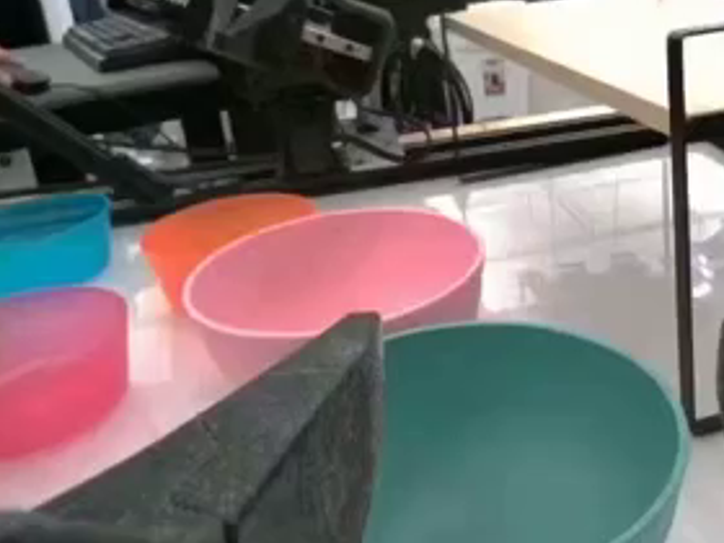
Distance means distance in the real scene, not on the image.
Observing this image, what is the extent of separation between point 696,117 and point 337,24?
1.081ft

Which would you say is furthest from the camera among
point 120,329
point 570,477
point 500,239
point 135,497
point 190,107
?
point 190,107

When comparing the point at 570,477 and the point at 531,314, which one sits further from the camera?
the point at 531,314

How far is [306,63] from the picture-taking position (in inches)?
23.81

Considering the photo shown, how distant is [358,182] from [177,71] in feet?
1.933

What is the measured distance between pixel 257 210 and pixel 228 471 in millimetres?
556

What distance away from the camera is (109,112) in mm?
1238

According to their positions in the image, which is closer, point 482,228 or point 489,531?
point 489,531

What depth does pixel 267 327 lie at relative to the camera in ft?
1.542

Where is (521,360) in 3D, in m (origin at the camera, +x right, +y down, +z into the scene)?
(0.065, 0.036, 0.337)

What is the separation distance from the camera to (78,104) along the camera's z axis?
3.996ft

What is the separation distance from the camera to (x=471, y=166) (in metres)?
0.792

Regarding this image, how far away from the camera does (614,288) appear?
1.711 feet

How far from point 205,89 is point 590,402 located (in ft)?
3.411

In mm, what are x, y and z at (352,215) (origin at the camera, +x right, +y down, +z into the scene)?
(-4, -33, 493)

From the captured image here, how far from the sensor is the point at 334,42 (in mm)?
596

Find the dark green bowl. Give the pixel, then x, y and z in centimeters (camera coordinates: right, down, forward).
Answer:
(518, 477), at (6.5, 8.4, 34.5)

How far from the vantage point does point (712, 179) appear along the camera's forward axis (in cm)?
65.4
